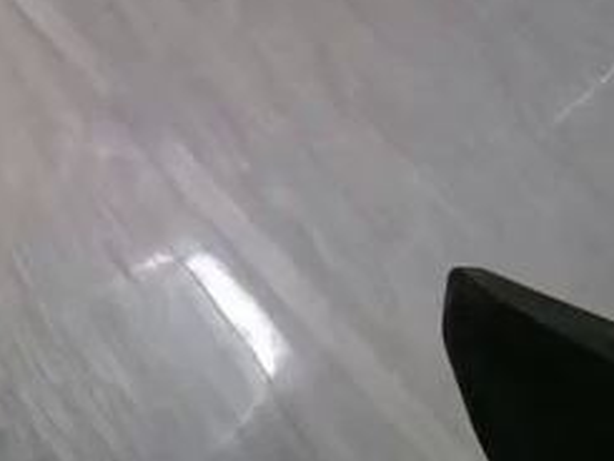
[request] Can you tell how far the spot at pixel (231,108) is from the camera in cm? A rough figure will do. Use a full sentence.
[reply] The spot at pixel (231,108) has a depth from the camera of 20 centimetres.
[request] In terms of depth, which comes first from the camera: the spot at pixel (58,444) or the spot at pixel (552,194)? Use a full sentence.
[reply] Of the spot at pixel (552,194) and the spot at pixel (58,444), the one nearer the lens is the spot at pixel (58,444).
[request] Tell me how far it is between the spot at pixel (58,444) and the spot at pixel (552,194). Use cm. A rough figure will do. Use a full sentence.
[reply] Taking depth into account, the spot at pixel (58,444) and the spot at pixel (552,194) are 13 centimetres apart.
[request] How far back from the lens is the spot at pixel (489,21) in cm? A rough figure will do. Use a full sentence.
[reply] Along the camera's viewing axis, the spot at pixel (489,21) is 22 centimetres out.
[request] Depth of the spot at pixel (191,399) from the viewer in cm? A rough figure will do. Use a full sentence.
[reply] The z-distance from the camera to the spot at pixel (191,399) is 17 centimetres.
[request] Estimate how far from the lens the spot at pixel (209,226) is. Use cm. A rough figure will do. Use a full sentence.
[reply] The camera is separated from the spot at pixel (209,226) by 19 centimetres.
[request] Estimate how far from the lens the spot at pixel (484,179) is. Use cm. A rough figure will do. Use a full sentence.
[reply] Along the camera's viewing axis, the spot at pixel (484,179) is 20 centimetres out.
